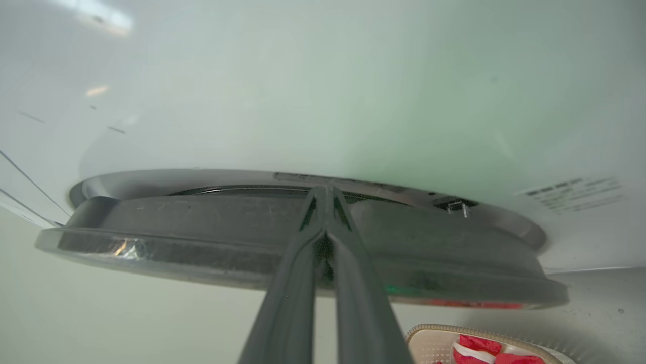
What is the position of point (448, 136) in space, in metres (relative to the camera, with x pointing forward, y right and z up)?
(0.083, 0.043, 0.015)

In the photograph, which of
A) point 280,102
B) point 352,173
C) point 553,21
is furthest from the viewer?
point 352,173

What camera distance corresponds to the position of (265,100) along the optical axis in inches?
2.87

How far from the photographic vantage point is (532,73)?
0.190 feet

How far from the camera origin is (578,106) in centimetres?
6.6

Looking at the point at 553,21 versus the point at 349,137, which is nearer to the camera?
the point at 553,21

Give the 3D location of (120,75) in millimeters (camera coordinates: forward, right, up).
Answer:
(65, -53, 28)

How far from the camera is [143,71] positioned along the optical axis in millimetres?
63

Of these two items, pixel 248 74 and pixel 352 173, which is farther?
pixel 352 173

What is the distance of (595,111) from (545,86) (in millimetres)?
22

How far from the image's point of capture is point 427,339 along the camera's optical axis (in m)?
0.529

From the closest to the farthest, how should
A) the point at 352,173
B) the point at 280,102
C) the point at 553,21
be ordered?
the point at 553,21, the point at 280,102, the point at 352,173

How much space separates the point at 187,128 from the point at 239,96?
0.096 ft

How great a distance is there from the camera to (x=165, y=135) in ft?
0.303

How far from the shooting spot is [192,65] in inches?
2.42

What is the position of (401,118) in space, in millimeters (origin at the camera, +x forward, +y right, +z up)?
(77, 25, 19)

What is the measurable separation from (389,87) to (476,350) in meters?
0.644

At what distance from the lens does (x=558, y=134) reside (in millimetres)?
77

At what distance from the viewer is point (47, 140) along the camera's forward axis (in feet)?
0.324

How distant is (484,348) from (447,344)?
8.4 cm

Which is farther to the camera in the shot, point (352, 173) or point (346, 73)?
point (352, 173)

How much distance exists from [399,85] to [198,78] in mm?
53
